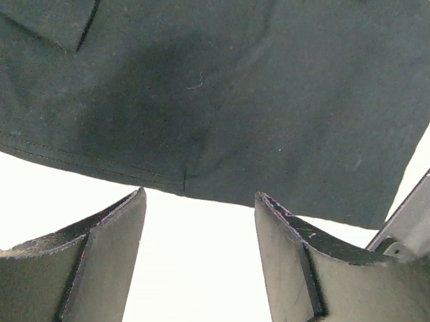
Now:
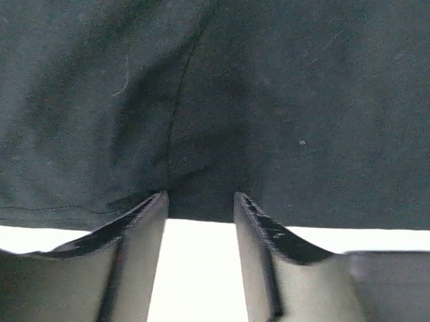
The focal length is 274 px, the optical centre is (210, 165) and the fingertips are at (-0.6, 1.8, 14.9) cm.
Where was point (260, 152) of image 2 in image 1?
[254, 153]
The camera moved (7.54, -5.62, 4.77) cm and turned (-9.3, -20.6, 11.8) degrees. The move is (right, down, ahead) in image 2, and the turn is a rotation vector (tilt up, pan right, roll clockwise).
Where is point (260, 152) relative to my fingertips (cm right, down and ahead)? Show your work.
Match in image 1: (254, 153)
Lens distortion: small
With the camera's turn undone = (254, 153) rotated by (9.3, 20.6, -11.8) degrees = (359, 81)
Parallax in x = 359 − 260 = 99 px
Pixels from centre = 359 − 210 = 149 px
Depth = (focal length × move right − pixels from centre × move ahead) / parallax = (274 × 7.54 − 149 × 4.77) / 99 = (2065.96 − 710.73) / 99 = 1355.23 / 99 = 13.7 cm
Right of the camera = (x − centre x) × depth / focal length = (260 − 210) × 13.7 / 274 = 2.5 cm
Down from the camera = (y − centre y) × depth / focal length = (152 − 165) × 13.7 / 274 = -0.7 cm
From the fingertips = (right, down, depth) − fingertips = (2.5, -0.7, 13.7) − (-0.6, 1.8, 14.9) = (3.1, -2.5, -1.2) cm
Between the fingers? no
